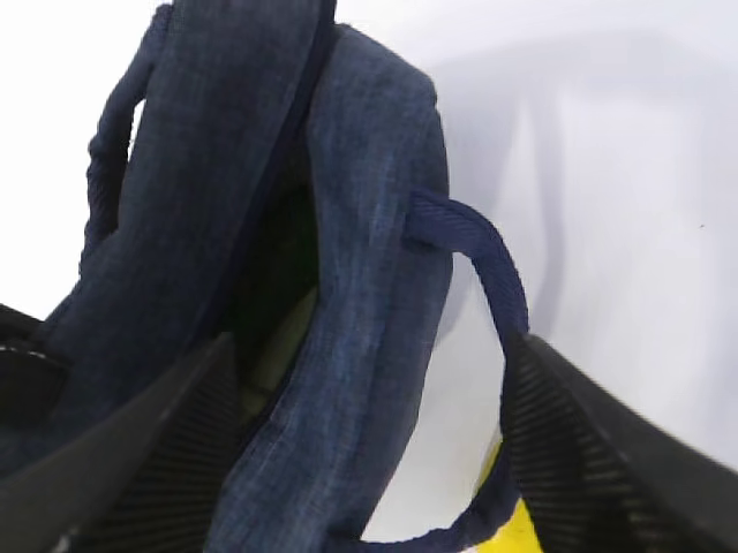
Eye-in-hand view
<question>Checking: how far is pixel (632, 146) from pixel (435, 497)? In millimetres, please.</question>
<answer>Approximately 236 mm.</answer>
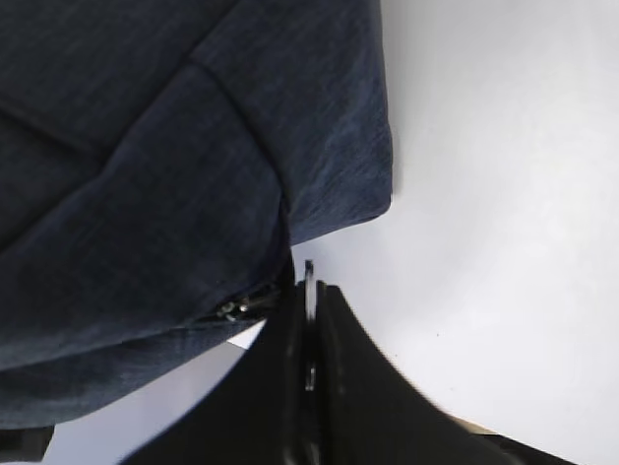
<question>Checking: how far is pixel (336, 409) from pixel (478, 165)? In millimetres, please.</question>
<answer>Approximately 137 mm.</answer>
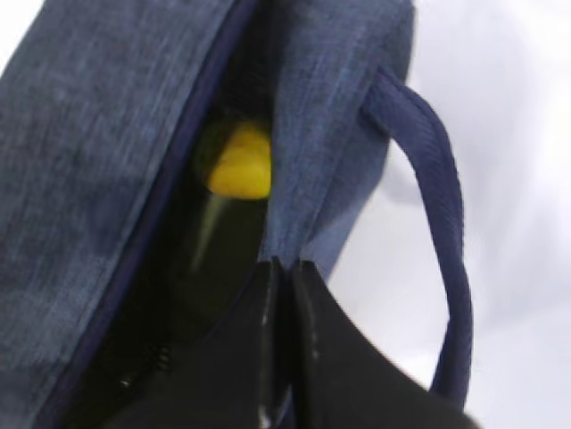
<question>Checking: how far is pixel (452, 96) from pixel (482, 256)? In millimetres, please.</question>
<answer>Approximately 122 mm.</answer>
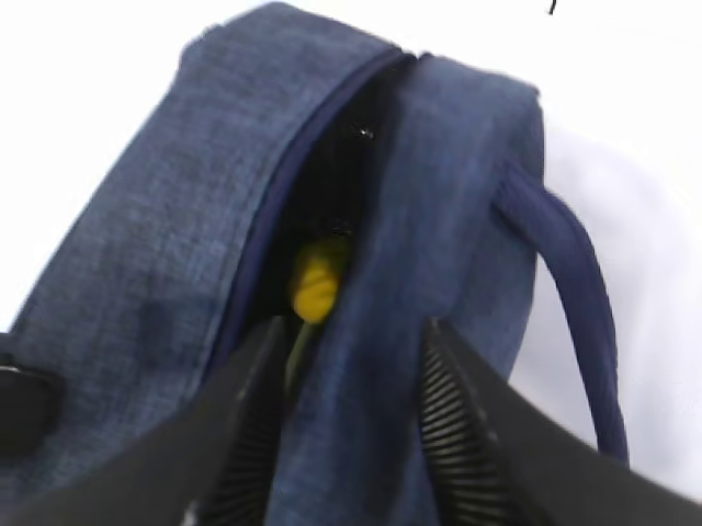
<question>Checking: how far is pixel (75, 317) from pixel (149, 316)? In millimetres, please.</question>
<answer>Approximately 17 mm.</answer>
